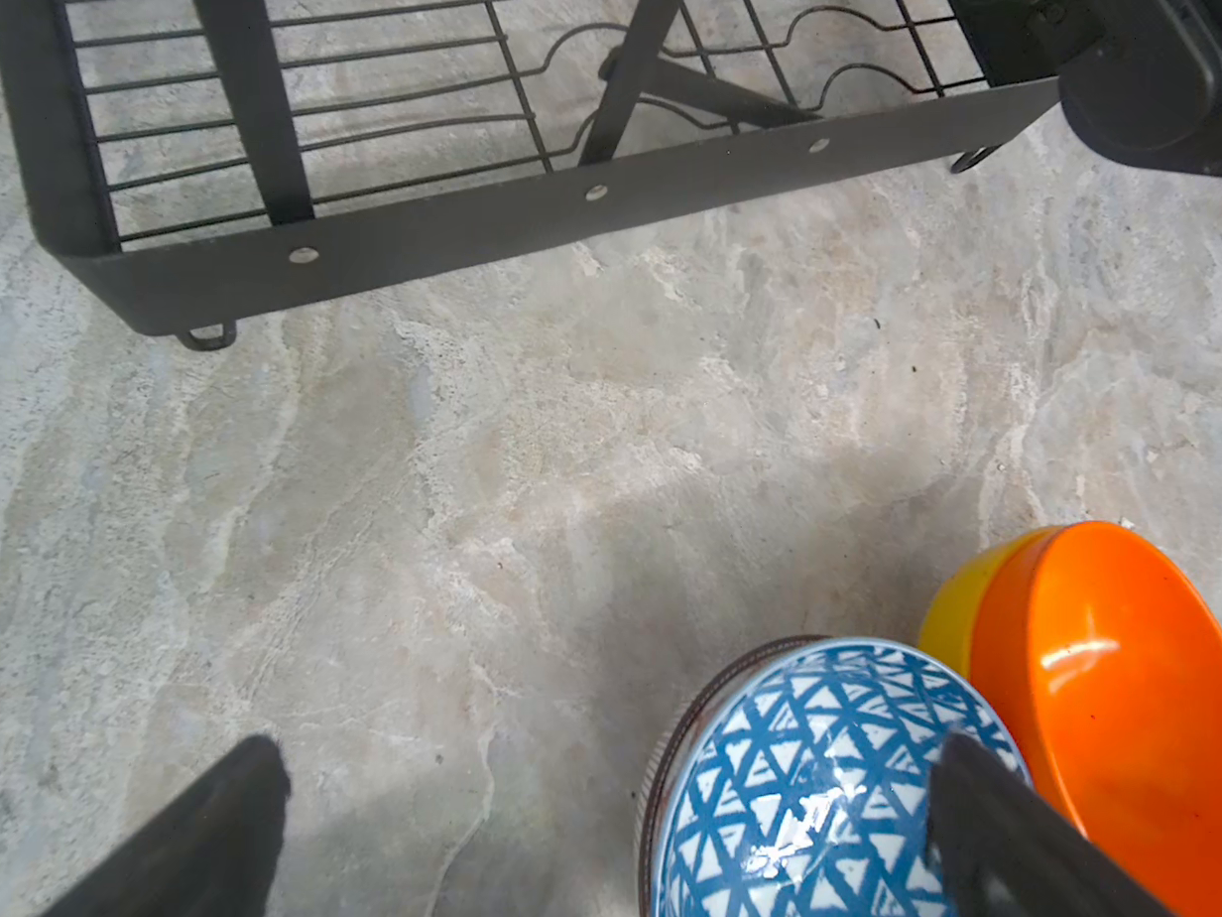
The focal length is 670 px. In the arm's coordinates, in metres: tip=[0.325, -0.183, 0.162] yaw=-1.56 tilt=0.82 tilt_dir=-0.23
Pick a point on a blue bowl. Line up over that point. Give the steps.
Blue bowl: pixel (793, 875)
Spot straight below the gripper: (496, 686)
Offset right in the image ≈ 0.062 m
Offset up in the image ≈ -0.034 m
Image right, in the arm's axes = (cos(yaw), sin(yaw)) = (cos(-1.56), sin(-1.56)) = (0.011, -1.000)
Image up, in the arm's axes = (-sin(yaw), cos(yaw)) = (1.000, 0.011)
Move = offset right × image right + offset up × image up = 0.062 × (0.011, -1.000) + (-0.034) × (1.000, 0.011) = (-0.033, -0.062) m
New position = tip + move = (0.325, -0.183) + (-0.033, -0.062) = (0.292, -0.245) m
Distance to move = √((-0.033)² + (-0.062)²) = 0.070 m
Lined up to begin with (within 0.02 m)? 0.070 ≥ 0.02, so no
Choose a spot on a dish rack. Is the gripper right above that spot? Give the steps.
Dish rack: pixel (389, 32)
Spot straight below the gripper: (496, 686)
Offset right in the image ≈ -0.058 m
Offset up in the image ≈ 0.243 m
Image right, in the arm's axes = (cos(yaw), sin(yaw)) = (cos(-1.56), sin(-1.56)) = (0.011, -1.000)
Image up, in the arm's axes = (-sin(yaw), cos(yaw)) = (1.000, 0.011)
Move = offset right × image right + offset up × image up = -0.058 × (0.011, -1.000) + 0.243 × (1.000, 0.011) = (0.242, 0.061) m
New position = tip + move = (0.325, -0.183) + (0.242, 0.061) = (0.567, -0.122) m
Distance to move = √(0.242² + 0.061²) = 0.250 m
Lined up (within 0.02 m)? 0.250 ≥ 0.02, so no
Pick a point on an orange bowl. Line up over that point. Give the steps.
Orange bowl: pixel (1110, 677)
Spot straight below the gripper: (496, 686)
Offset right in the image ≈ 0.221 m
Offset up in the image ≈ 0.001 m
Image right, in the arm's axes = (cos(yaw), sin(yaw)) = (cos(-1.56), sin(-1.56)) = (0.011, -1.000)
Image up, in the arm's axes = (-sin(yaw), cos(yaw)) = (1.000, 0.011)
Move = offset right × image right + offset up × image up = 0.221 × (0.011, -1.000) + 0.001 × (1.000, 0.011) = (0.003, -0.221) m
New position = tip + move = (0.325, -0.183) + (0.003, -0.221) = (0.328, -0.404) m
Distance to move = √(0.003² + (-0.221)²) = 0.221 m
Lined up to begin with (within 0.02 m)? 0.221 ≥ 0.02, so no
